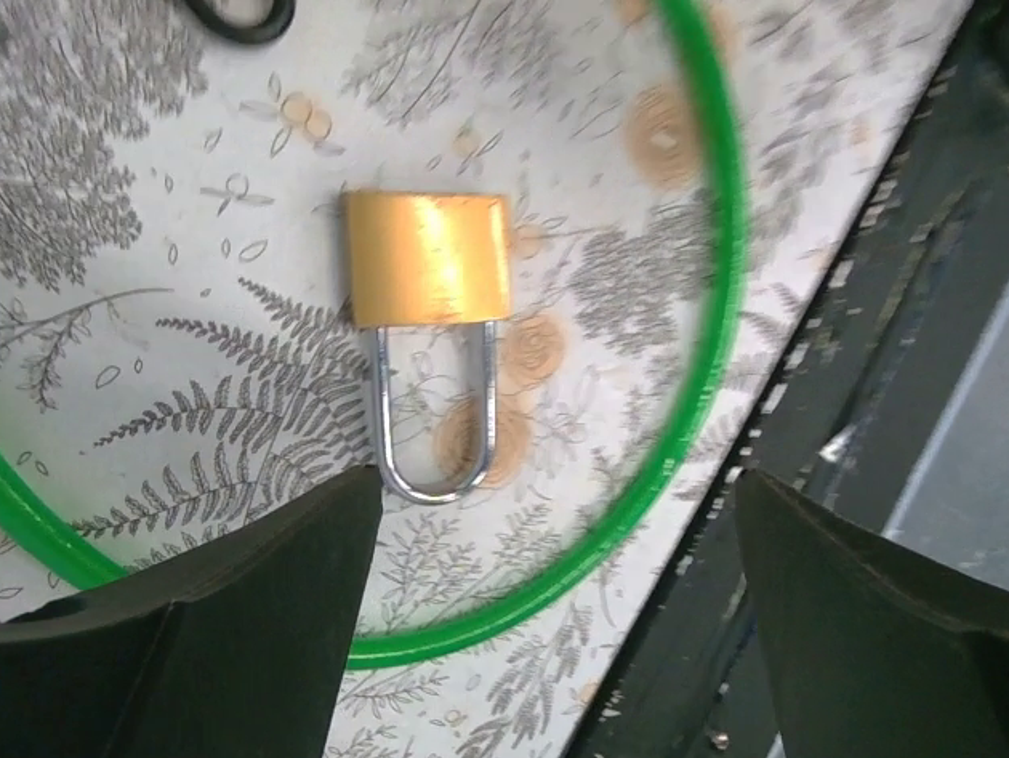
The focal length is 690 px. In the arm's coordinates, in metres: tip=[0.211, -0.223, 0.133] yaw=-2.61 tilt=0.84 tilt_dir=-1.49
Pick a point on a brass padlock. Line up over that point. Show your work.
Brass padlock: at (426, 239)
Spot straight below the gripper: (415, 399)
Offset right in the picture ≈ -0.001 m
Offset up in the picture ≈ 0.058 m
Picture right, in the arm's axes = (cos(yaw), sin(yaw)) = (cos(-2.61), sin(-2.61)) = (-0.862, -0.507)
Picture up, in the arm's axes = (-sin(yaw), cos(yaw)) = (0.507, -0.862)
Move = offset right × picture right + offset up × picture up = -0.001 × (-0.862, -0.507) + 0.058 × (0.507, -0.862) = (0.030, -0.049) m
Target = tip + move = (0.211, -0.223) + (0.030, -0.049) = (0.241, -0.272) m
Length of the move = √(0.030² + (-0.049)²) = 0.057 m
Lined up before moving (within 0.02 m)? 0.057 ≥ 0.02, so no
